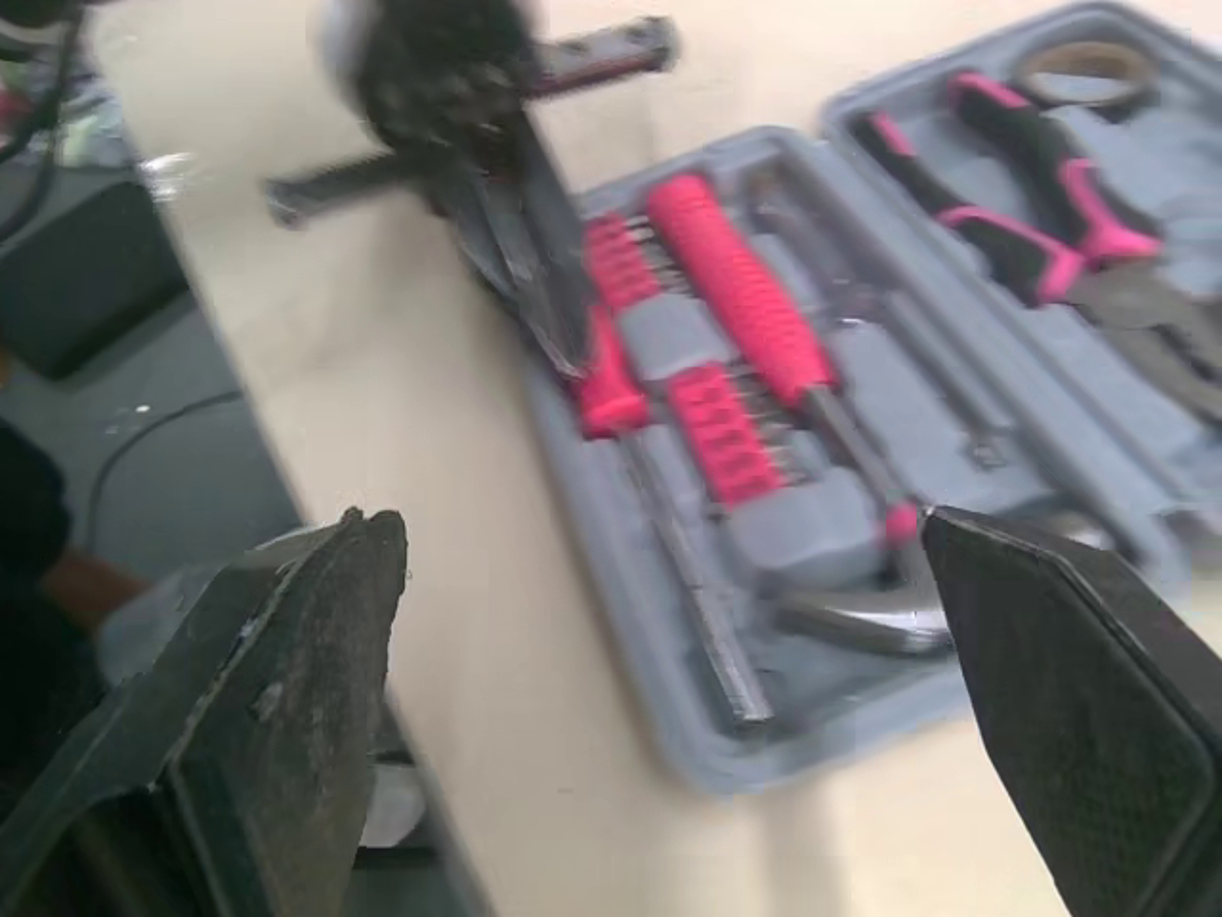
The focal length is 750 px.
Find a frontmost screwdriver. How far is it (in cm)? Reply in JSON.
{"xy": [613, 405], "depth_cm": 20.8}
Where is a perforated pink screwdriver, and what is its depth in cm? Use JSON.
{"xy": [757, 310], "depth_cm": 21.6}
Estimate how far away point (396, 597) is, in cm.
10.2
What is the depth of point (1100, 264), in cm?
21.6
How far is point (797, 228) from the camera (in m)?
0.246
